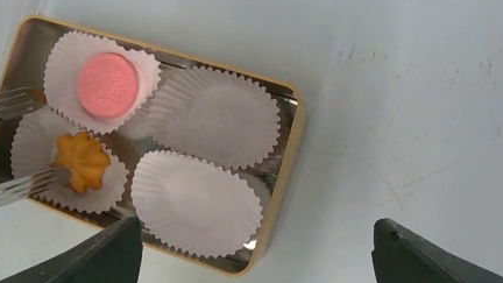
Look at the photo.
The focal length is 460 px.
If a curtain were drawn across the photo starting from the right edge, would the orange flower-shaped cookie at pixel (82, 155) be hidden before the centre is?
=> no
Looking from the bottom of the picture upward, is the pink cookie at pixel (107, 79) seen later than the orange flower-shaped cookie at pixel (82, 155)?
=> yes
